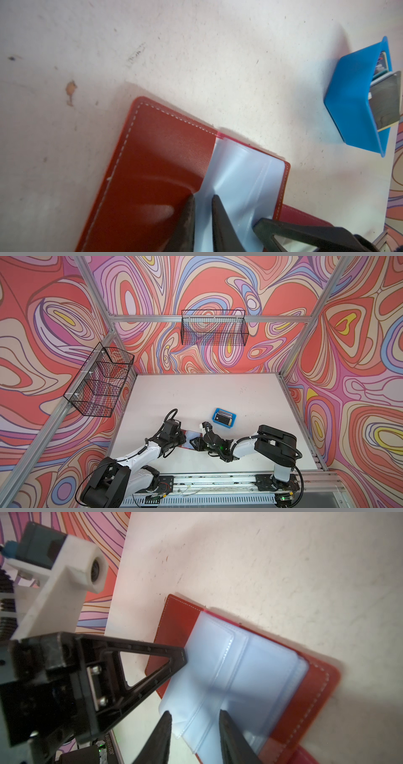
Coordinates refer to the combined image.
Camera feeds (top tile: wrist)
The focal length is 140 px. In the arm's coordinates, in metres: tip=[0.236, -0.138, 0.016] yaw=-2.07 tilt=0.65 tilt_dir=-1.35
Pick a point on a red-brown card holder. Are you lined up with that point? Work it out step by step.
Red-brown card holder: pixel (156, 156)
Going straight down, the gripper lands at: (199, 203)
Gap right in the picture ≈ -0.028 m
Gap up in the picture ≈ 0.034 m
Picture right, in the arm's axes = (cos(yaw), sin(yaw)) = (cos(-2.07), sin(-2.07)) = (-0.479, -0.878)
Picture up, in the arm's axes = (-sin(yaw), cos(yaw)) = (0.878, -0.479)
Move = gap right × picture right + gap up × picture up = -0.028 × (-0.479, -0.878) + 0.034 × (0.878, -0.479) = (0.043, 0.008) m
New position = tip + move = (0.236, -0.138) + (0.043, 0.008) = (0.279, -0.130) m
Length of the move = √(0.043² + 0.008²) = 0.044 m
Lined up (within 0.02 m)? 0.044 ≥ 0.02, so no
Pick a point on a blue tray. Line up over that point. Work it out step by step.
Blue tray: pixel (353, 102)
Going straight down, the gripper lands at: (199, 203)
Gap right in the picture ≈ 0.184 m
Gap up in the picture ≈ 0.070 m
Picture right, in the arm's axes = (cos(yaw), sin(yaw)) = (cos(-2.07), sin(-2.07)) = (-0.479, -0.878)
Picture up, in the arm's axes = (-sin(yaw), cos(yaw)) = (0.878, -0.479)
Move = gap right × picture right + gap up × picture up = 0.184 × (-0.479, -0.878) + 0.070 × (0.878, -0.479) = (-0.027, -0.195) m
New position = tip + move = (0.236, -0.138) + (-0.027, -0.195) = (0.209, -0.333) m
Length of the move = √((-0.027)² + (-0.195)²) = 0.197 m
Lined up already (within 0.02 m)? 0.197 ≥ 0.02, so no
